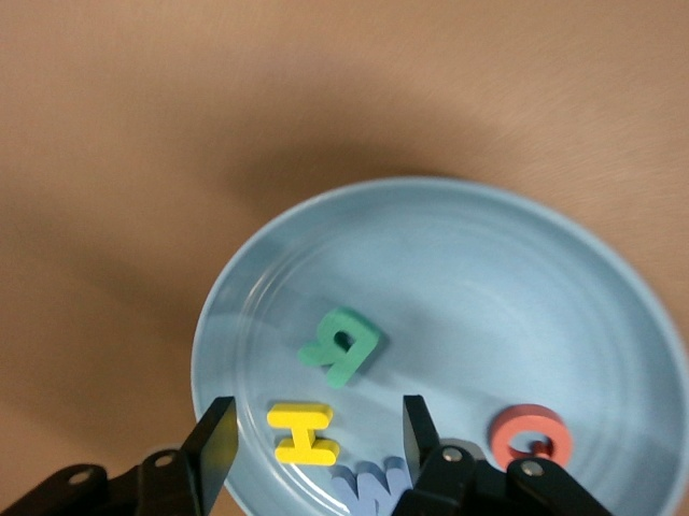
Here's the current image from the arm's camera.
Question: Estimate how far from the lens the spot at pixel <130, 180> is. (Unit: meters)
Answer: 0.197 meters

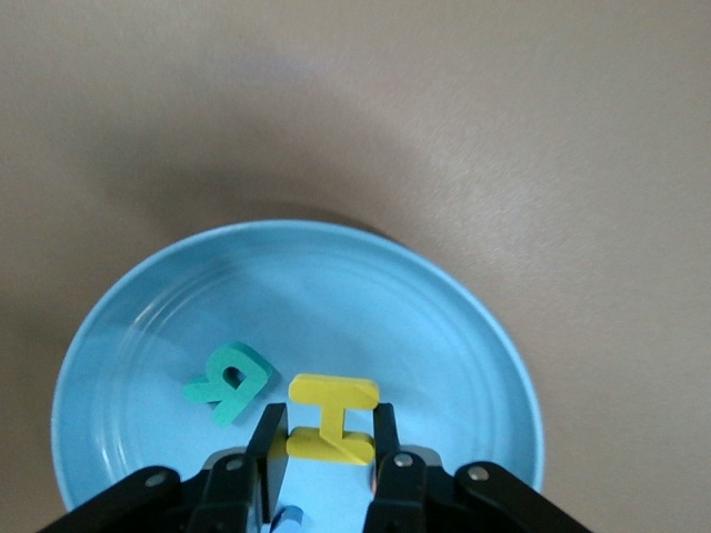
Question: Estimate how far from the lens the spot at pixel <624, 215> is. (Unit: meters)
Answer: 0.170 meters

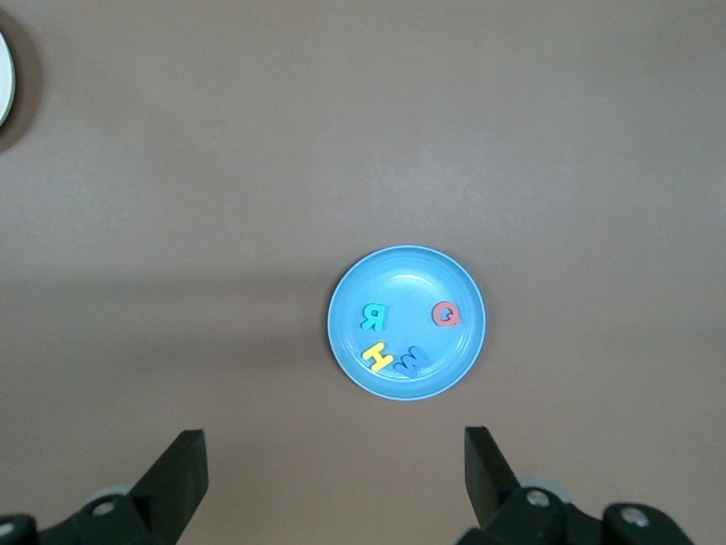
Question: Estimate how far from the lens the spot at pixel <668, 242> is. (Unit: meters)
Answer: 0.560 meters

